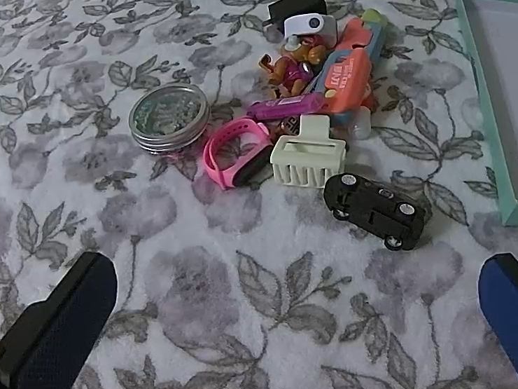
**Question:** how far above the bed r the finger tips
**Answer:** roughly 14.8 cm

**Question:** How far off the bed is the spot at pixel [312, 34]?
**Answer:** roughly 3.5 cm

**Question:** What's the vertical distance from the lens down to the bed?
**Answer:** roughly 26.8 cm

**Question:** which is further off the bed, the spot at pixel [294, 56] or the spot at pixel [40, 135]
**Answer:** the spot at pixel [294, 56]

